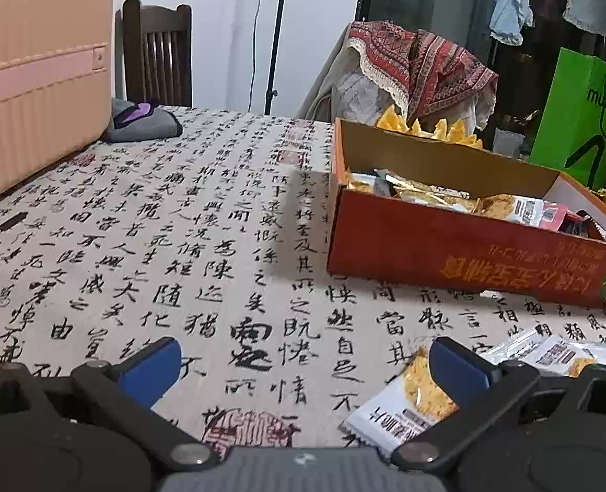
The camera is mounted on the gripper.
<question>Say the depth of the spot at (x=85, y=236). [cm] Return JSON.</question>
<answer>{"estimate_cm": 28.8}</answer>
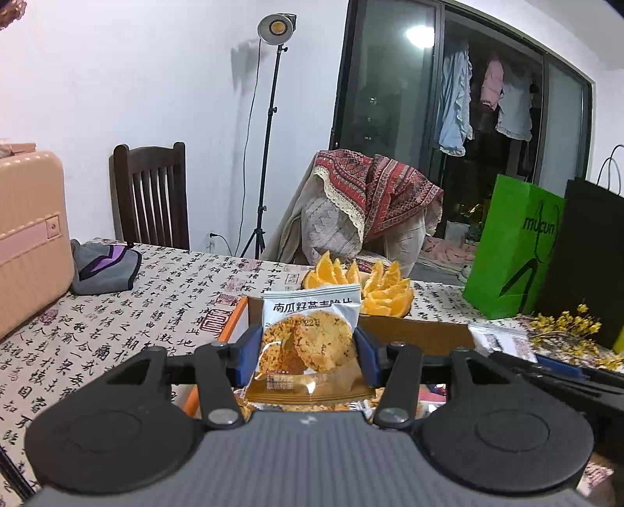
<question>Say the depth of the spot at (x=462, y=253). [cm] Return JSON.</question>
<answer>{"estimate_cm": 300.4}</answer>
